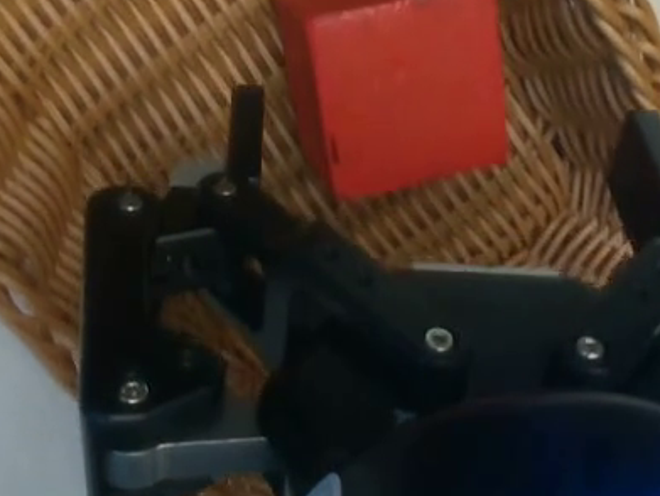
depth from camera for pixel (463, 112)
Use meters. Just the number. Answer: 0.269
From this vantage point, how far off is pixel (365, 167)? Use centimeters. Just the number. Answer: 27.0
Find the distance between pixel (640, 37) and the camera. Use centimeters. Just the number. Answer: 27.3
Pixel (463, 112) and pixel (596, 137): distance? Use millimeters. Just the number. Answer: 65
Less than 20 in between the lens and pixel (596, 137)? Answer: yes
